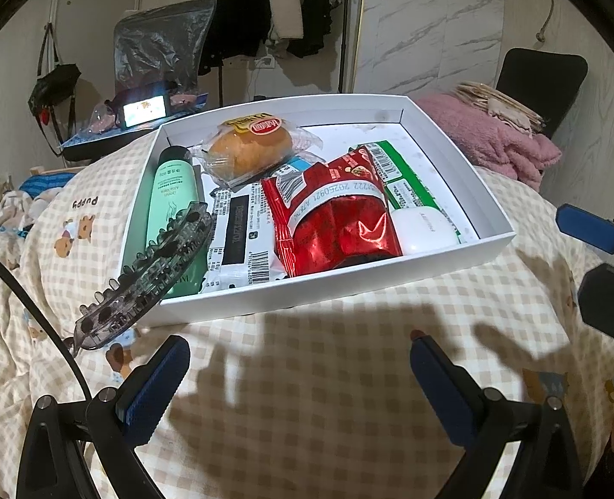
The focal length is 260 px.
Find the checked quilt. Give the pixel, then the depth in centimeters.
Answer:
(306, 420), 11.5 centimeters

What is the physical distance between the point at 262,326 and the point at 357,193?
0.307 ft

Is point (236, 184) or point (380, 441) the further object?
point (236, 184)

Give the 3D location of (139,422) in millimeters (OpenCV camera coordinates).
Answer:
(-50, 51, 53)

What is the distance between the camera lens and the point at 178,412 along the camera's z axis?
0.12 metres

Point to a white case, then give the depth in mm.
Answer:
(424, 230), 152 mm

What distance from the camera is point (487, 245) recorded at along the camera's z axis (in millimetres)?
145

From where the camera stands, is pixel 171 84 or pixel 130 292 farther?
pixel 171 84

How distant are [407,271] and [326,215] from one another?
0.06 m

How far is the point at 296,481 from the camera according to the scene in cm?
9.3

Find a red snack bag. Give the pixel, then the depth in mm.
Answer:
(336, 219), 138 mm

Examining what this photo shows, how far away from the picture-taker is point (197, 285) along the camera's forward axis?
143 millimetres

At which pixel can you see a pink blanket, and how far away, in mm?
(499, 146), 420 mm

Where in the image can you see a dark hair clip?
[148,279]

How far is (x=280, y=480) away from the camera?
0.09m

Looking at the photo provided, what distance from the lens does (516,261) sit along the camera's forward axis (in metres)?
0.16

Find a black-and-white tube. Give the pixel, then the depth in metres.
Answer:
[238,236], 0.160 metres

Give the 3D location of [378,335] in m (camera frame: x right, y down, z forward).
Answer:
(0.041, 0.049, 0.142)

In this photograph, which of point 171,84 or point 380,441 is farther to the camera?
point 171,84

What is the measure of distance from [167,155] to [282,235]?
0.418 feet

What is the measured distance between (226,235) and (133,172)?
17.8cm

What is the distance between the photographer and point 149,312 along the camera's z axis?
0.13 m

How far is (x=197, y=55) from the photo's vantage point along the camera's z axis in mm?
744
